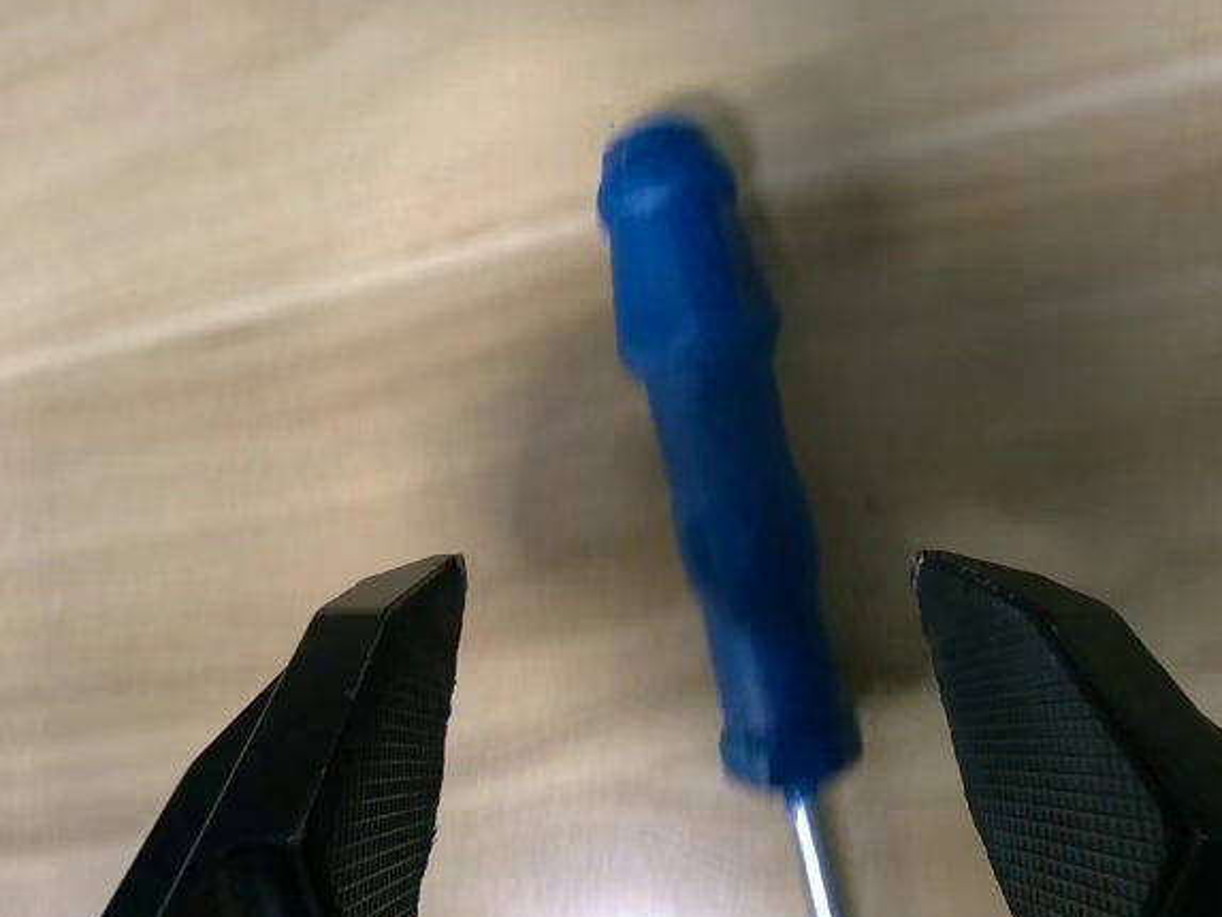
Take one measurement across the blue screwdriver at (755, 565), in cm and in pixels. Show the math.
True size ~ 1.7 cm
Edge pixels: (690, 578), (818, 553)
Apparent size = sqrt((818 - 690)**2 + (578 - 553)**2) = 130 px
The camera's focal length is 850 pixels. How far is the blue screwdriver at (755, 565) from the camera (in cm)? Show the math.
Depth = focal length * true size / apparent size = 850 * 1.7 / 130 = 11.1 cm
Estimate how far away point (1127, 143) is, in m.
0.120
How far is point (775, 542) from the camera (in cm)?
11.1
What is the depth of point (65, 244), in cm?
15.3
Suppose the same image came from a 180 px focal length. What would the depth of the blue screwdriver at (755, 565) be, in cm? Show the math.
Depth = focal length * true size / apparent size = 180 * 1.7 / 130 = 2.4 cm
